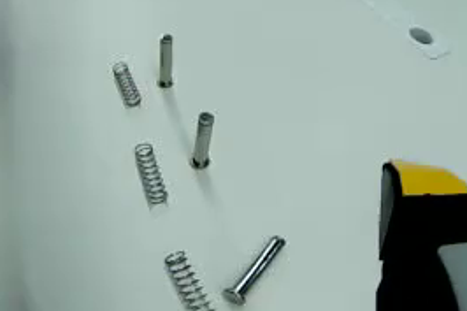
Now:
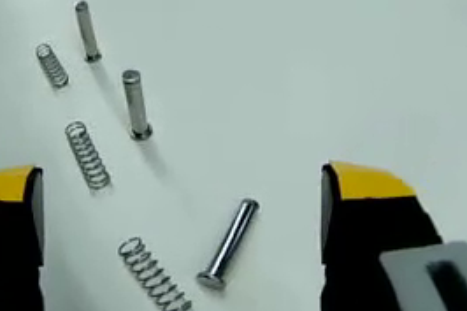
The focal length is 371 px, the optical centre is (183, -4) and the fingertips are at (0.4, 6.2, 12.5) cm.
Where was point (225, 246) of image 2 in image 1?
[252, 271]
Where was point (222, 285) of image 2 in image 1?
[242, 301]
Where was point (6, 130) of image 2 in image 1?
[73, 137]
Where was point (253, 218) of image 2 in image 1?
[279, 252]
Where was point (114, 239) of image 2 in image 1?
[163, 249]
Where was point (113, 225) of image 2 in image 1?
[163, 237]
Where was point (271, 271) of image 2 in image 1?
[285, 296]
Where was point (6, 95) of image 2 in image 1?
[79, 104]
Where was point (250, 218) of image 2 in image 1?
[276, 252]
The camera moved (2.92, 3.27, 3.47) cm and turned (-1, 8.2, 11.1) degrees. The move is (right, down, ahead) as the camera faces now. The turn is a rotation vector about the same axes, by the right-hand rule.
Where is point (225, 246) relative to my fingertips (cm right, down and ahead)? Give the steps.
Match in image 1: (252, 271)
Lens distortion: too large to triangulate
Depth ≈ 16.8 cm
Right of the camera ≈ 2.3 cm
Down from the camera ≈ 13.7 cm
From the fingertips = (right, down, depth) - fingertips = (2.3, 13.7, 16.8) - (0.4, 6.2, 12.5) = (1.9, 7.5, 4.3) cm
Between the fingers? no
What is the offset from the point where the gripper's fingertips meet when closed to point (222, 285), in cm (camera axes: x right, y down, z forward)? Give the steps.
Match in image 1: (242, 301)
Lens distortion: too large to triangulate
Depth ≈ 15.2 cm
Right of the camera ≈ 2.0 cm
Down from the camera ≈ 15.4 cm
From the fingertips = (right, down, depth) - fingertips = (2.0, 15.4, 15.2) - (0.4, 6.2, 12.5) = (1.6, 9.2, 2.7) cm
Between the fingers? no
